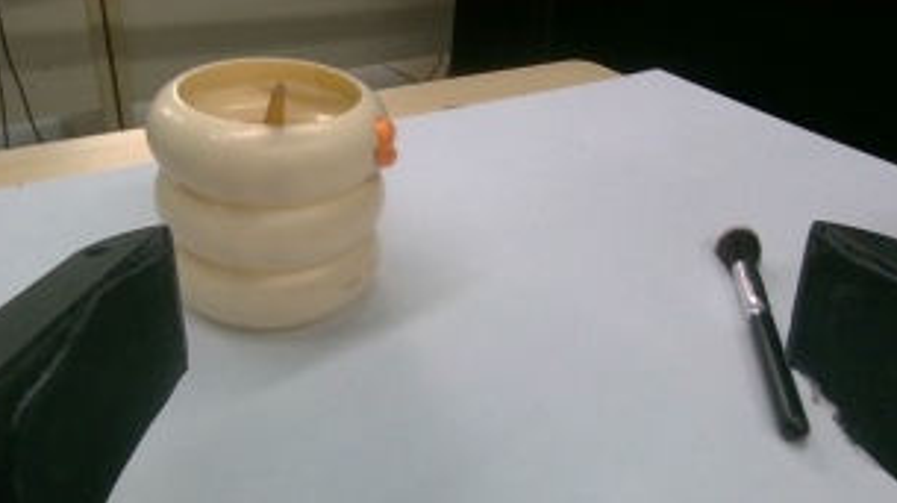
### Tell me if the cup located at column 269, row 195 would slide into a 8.1 inches opening without touching the sides. (yes/no)
Yes.

